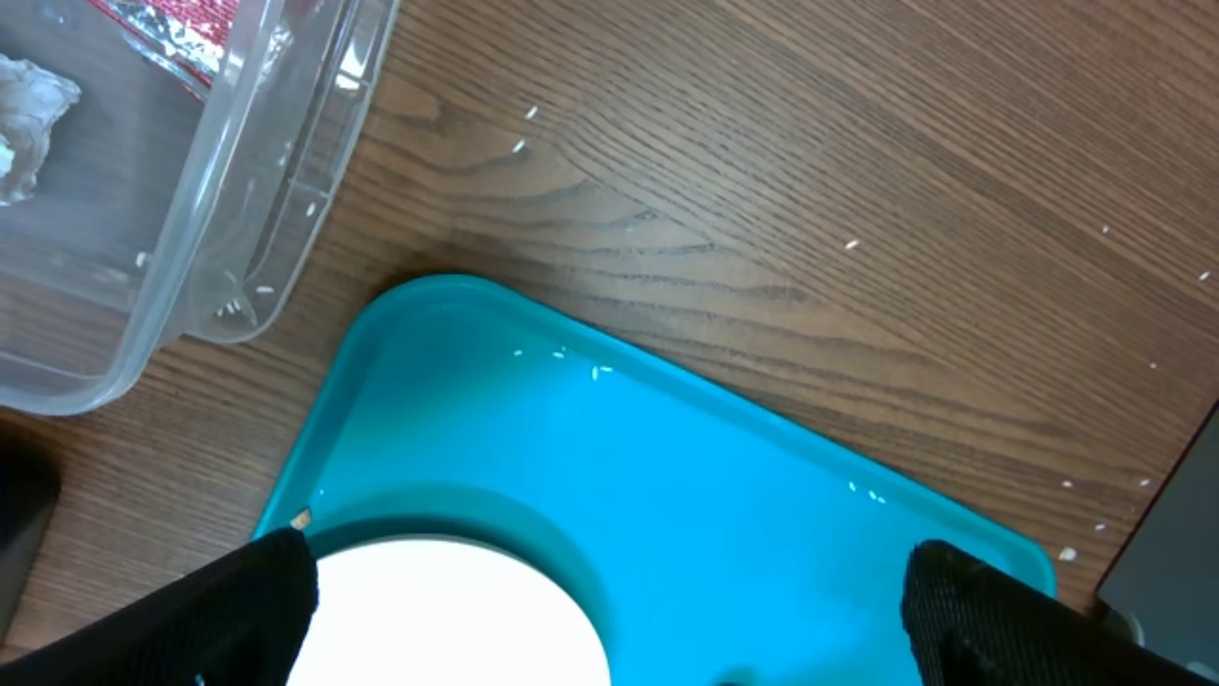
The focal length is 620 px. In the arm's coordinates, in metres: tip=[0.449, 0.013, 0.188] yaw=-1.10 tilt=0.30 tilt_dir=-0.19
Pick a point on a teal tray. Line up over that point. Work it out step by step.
Teal tray: pixel (505, 431)
Spot straight below the gripper: (529, 330)
Gap right in the picture ≈ -0.011 m
Gap up in the picture ≈ -0.048 m
Picture right, in the arm's axes = (cos(yaw), sin(yaw)) = (cos(-1.10), sin(-1.10)) = (0.454, -0.891)
Picture up, in the arm's axes = (-sin(yaw), cos(yaw)) = (0.891, 0.454)
Move = gap right × picture right + gap up × picture up = -0.011 × (0.454, -0.891) + (-0.048) × (0.891, 0.454) = (-0.048, -0.012) m
Goal = tip + move = (0.449, 0.013) + (-0.048, -0.012) = (0.401, 0.001) m
Distance to move = √((-0.048)² + (-0.012)²) = 0.049 m
Lined up to begin with (within 0.02 m)? 0.049 ≥ 0.02, so no
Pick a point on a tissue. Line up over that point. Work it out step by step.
Tissue: pixel (40, 94)
Spot straight below the gripper: (529, 330)
Gap right in the picture ≈ -0.172 m
Gap up in the picture ≈ 0.091 m
Picture right, in the arm's axes = (cos(yaw), sin(yaw)) = (cos(-1.10), sin(-1.10)) = (0.454, -0.891)
Picture up, in the arm's axes = (-sin(yaw), cos(yaw)) = (0.891, 0.454)
Move = gap right × picture right + gap up × picture up = -0.172 × (0.454, -0.891) + 0.091 × (0.891, 0.454) = (0.003, 0.195) m
Goal = tip + move = (0.449, 0.013) + (0.003, 0.195) = (0.452, 0.208) m
Distance to move = √(0.003² + 0.195²) = 0.195 m
Lined up to begin with (within 0.02 m)? 0.195 ≥ 0.02, so no
